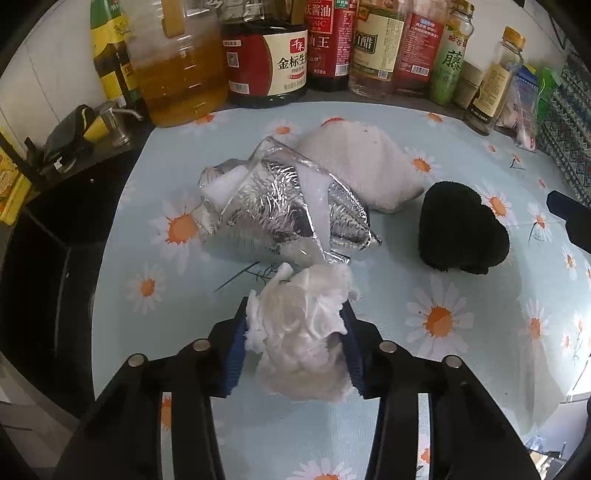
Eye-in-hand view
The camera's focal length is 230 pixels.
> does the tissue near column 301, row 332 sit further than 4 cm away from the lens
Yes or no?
yes
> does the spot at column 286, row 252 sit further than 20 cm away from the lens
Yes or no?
no
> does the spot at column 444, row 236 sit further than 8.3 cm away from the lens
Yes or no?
yes
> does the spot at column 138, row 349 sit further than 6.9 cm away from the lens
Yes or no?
yes
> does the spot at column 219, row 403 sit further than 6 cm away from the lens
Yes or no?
yes
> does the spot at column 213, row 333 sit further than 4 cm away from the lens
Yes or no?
yes
